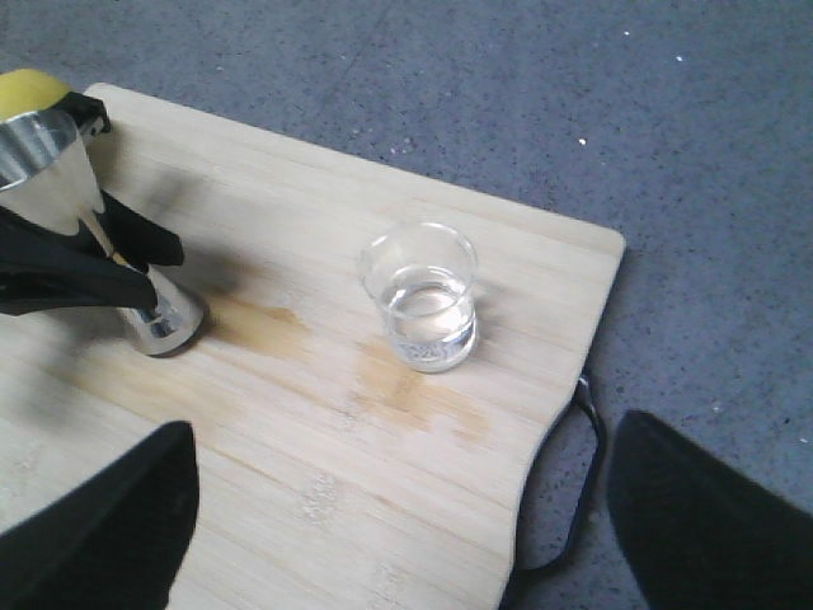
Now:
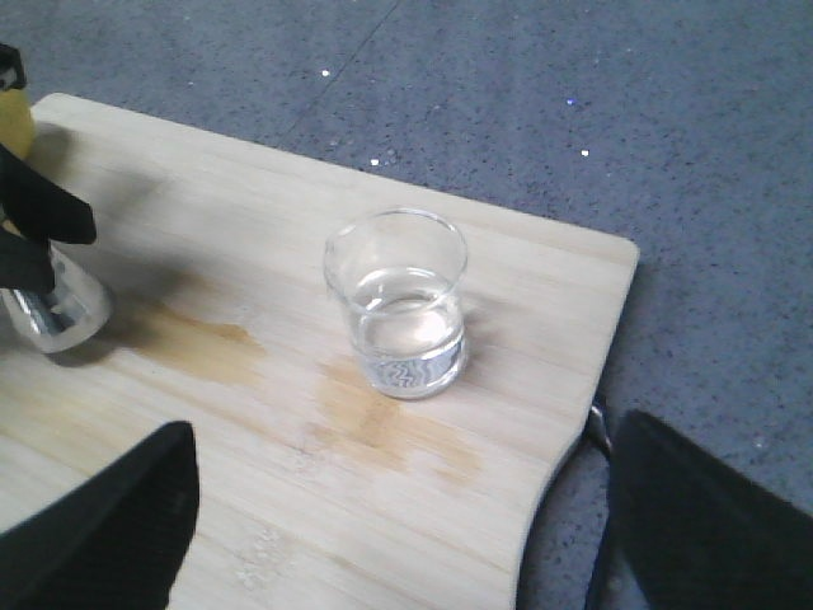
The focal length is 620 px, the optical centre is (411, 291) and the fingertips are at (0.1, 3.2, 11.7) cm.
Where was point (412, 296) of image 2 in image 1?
[432, 287]
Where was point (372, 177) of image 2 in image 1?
[392, 170]
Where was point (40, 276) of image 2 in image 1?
[145, 296]
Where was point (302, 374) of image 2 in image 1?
[343, 350]
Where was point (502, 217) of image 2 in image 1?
[507, 210]
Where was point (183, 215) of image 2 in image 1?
[229, 207]
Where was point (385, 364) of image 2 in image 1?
[412, 346]
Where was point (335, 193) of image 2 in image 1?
[360, 186]
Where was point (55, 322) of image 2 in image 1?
[158, 329]
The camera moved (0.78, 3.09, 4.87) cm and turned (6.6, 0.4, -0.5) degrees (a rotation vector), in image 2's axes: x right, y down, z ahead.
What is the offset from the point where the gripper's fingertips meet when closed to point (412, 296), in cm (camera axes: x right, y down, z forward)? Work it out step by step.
In image 1: (432, 287)
Lens distortion: small
Without the rotation = (432, 287) rotated by (-6.6, -0.4, 0.5) degrees = (427, 359)
Disparity in y = 359 - 296 = 63 px
Pixels from centre = 359 - 291 = 68 px
Depth = (focal length * move down - pixels from centre * move ahead) / disparity = (620 * 3.09 - 68 * 4.87) / 63 = (1915.8 - 331.16) / 63 = 1584.64 / 63 = 25.2 cm
Right of the camera = (x - centre x) * depth / focal length = (412 - 411) * 25.2 / 620 = 0.0 cm
Down from the camera = (y - centre y) * depth / focal length = (296 - 291) * 25.2 / 620 = 0.2 cm
From the fingertips = (right, down, depth) - fingertips = (0.0, 0.2, 25.2) - (0.1, 3.2, 11.7) = (-0.1, -3.0, 13.5) cm
Between the fingers? no
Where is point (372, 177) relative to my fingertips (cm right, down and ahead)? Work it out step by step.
In image 1: (392, 170)
Lens distortion: small
Without the rotation = (392, 170) rotated by (-6.6, -0.4, 0.5) degrees = (389, 243)
Disparity in y = 243 - 177 = 66 px
Pixels from centre = 243 - 291 = -48 px
Depth = (focal length * move down - pixels from centre * move ahead) / disparity = (620 * 3.09 - (-48) * 4.87) / 66 = (1915.8 - (-233.76)) / 66 = 2149.56 / 66 = 32.6 cm
Right of the camera = (x - centre x) * depth / focal length = (372 - 411) * 32.6 / 620 = -2.1 cm
Down from the camera = (y - centre y) * depth / focal length = (177 - 291) * 32.6 / 620 = -6.0 cm
From the fingertips = (right, down, depth) - fingertips = (-2.1, -6.0, 32.6) - (0.1, 3.2, 11.7) = (-2.2, -9.2, 20.9) cm
Between the fingers? no
